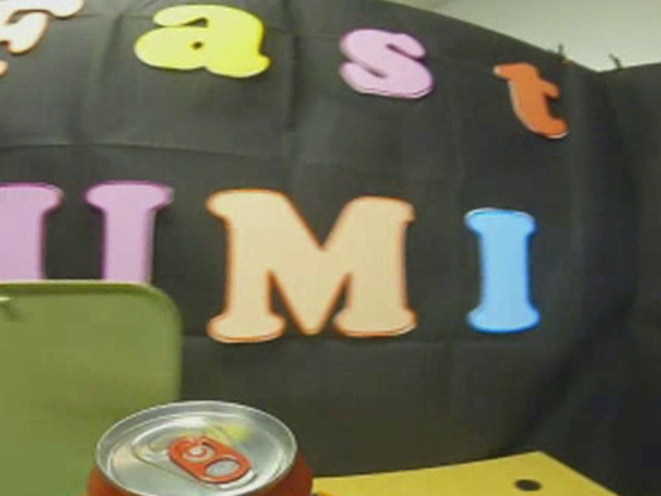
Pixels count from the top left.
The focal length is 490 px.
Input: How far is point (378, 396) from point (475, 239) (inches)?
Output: approx. 14.9 inches
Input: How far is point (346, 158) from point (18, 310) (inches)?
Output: approx. 27.4 inches
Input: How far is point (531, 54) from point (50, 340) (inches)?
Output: approx. 46.5 inches
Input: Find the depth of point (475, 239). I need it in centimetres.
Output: approx. 88.3 centimetres
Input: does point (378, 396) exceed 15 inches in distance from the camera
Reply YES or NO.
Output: YES
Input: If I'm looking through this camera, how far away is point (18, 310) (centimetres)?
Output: approx. 20.2 centimetres
